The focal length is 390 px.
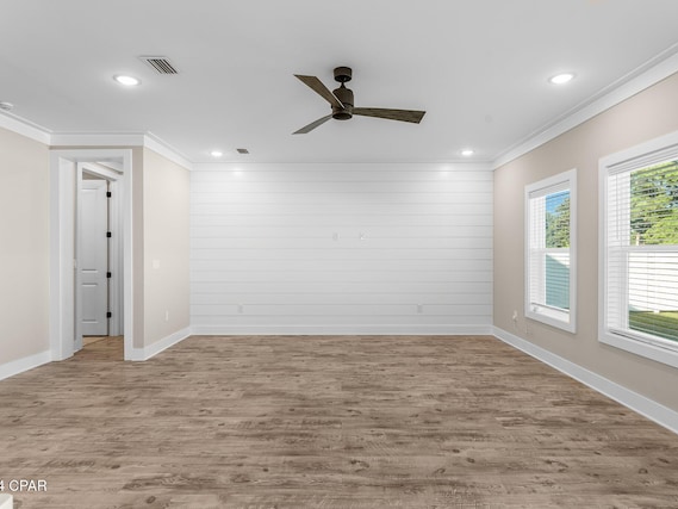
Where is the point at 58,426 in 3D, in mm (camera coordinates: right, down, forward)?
(-2112, 1295, 2959)

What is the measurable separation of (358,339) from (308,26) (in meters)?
4.48

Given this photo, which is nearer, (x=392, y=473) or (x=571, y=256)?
(x=392, y=473)

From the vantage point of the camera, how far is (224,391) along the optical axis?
12.2 feet

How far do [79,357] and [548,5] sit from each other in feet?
19.7

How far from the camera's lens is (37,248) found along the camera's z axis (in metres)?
4.58

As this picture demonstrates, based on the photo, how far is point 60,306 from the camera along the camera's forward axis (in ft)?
15.7

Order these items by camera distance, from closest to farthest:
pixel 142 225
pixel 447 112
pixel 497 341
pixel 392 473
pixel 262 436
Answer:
pixel 392 473 < pixel 262 436 < pixel 447 112 < pixel 142 225 < pixel 497 341

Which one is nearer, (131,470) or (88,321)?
(131,470)

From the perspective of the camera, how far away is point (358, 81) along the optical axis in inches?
131

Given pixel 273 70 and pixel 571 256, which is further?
pixel 571 256

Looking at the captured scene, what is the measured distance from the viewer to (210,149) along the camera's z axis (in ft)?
18.3

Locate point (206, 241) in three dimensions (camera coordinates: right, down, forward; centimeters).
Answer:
(-215, -21, 635)

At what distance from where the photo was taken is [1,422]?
3.01m

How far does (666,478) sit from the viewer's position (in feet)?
7.28

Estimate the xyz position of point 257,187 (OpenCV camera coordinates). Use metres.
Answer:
(-1.32, -1.09, 6.36)

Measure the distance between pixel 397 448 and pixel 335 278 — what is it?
12.9 ft

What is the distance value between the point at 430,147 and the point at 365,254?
6.39ft

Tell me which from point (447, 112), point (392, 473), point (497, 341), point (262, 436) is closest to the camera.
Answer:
point (392, 473)

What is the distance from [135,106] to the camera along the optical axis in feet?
12.9

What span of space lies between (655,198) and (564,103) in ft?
4.24

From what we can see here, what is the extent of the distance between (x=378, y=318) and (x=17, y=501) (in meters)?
4.88

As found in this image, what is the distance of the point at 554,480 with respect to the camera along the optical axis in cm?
221
